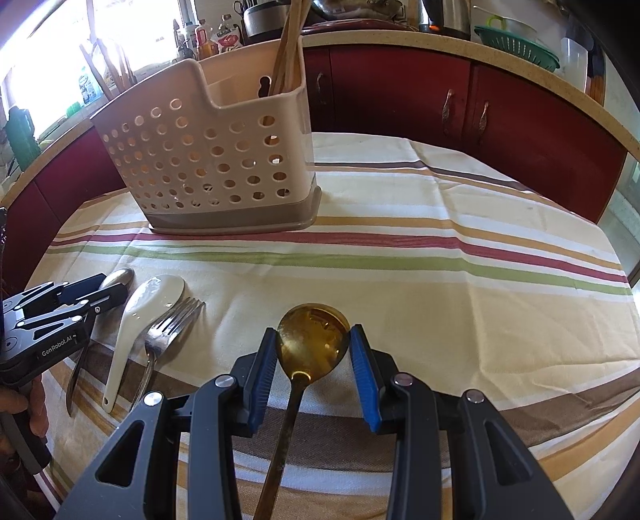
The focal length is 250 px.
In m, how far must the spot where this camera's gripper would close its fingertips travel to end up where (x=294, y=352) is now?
0.022

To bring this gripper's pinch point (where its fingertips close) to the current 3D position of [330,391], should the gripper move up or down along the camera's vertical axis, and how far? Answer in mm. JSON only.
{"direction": "down", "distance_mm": 24}

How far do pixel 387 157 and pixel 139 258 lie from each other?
0.306m

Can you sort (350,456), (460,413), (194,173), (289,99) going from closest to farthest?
(460,413)
(350,456)
(289,99)
(194,173)

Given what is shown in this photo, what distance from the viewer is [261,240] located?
0.187 m

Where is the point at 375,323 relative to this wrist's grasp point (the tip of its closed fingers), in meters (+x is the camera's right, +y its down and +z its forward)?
(0.035, -0.008, 0.006)

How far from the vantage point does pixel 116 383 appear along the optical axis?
118mm

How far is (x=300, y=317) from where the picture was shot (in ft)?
0.390

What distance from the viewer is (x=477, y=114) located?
1.052ft

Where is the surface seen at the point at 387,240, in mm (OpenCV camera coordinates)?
(55, -25, 172)

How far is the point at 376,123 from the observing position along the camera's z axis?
505 mm

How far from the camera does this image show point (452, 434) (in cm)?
5.9

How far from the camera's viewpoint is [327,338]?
4.44 inches

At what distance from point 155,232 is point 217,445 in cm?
23.7

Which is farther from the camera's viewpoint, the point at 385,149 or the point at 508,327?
the point at 385,149

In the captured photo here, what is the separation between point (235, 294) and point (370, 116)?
565 mm

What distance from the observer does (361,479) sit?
3.31 inches

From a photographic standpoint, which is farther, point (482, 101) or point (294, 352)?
point (482, 101)

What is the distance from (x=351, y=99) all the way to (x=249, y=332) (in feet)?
2.012

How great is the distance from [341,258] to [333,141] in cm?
25.0

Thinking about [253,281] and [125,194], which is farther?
[125,194]

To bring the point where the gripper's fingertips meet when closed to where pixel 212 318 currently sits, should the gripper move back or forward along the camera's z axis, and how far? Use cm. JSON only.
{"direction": "forward", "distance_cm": 2.0}

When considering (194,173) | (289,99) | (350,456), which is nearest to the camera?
(350,456)

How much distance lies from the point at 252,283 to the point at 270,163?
0.267 ft

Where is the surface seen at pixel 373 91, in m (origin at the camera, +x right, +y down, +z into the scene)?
(0.144, -0.429, 0.444)

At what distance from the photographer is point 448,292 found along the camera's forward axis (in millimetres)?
140

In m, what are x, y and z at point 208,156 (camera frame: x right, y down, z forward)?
(-0.070, -0.080, 0.142)
